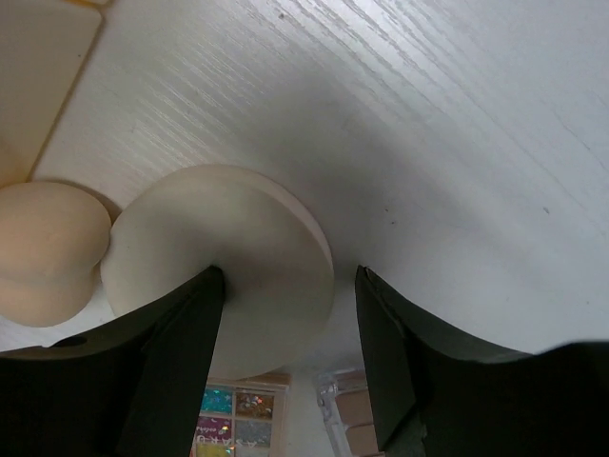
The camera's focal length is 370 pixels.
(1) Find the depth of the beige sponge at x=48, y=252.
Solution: 11.4 centimetres
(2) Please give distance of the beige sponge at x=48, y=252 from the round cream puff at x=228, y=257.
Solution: 5.6 centimetres
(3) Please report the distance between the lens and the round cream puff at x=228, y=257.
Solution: 13.5 centimetres
